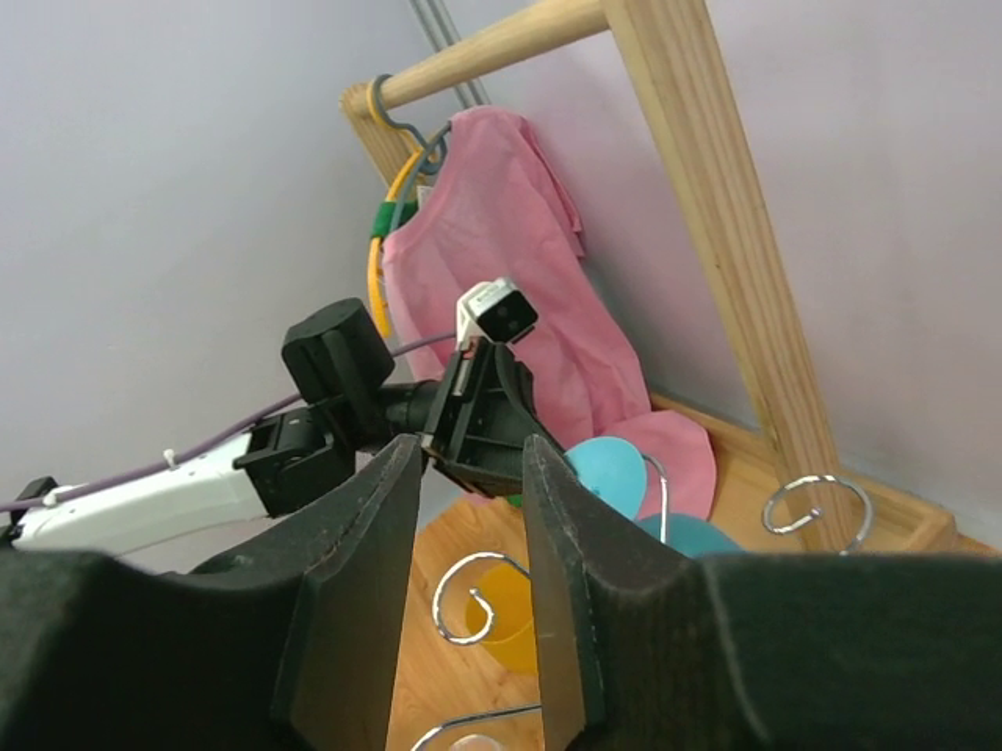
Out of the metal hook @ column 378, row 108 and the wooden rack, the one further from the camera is the metal hook.
